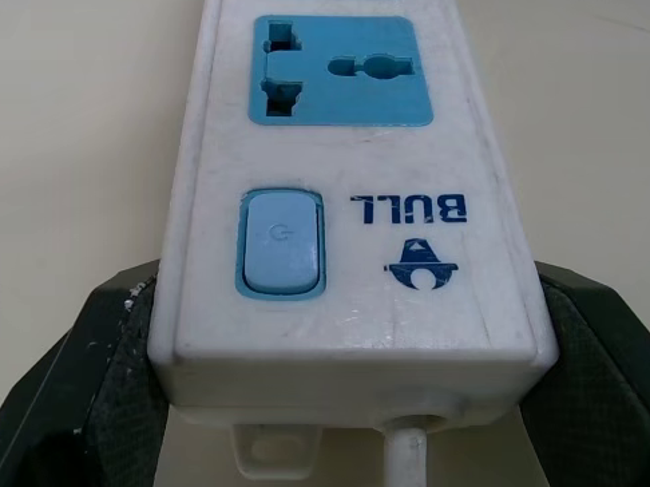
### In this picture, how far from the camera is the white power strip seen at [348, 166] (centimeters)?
8.6 centimeters

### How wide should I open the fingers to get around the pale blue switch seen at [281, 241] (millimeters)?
11 millimeters

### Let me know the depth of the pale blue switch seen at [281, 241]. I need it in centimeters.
7.8 centimeters

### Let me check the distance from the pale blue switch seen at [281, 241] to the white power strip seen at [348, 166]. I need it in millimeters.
18 millimeters

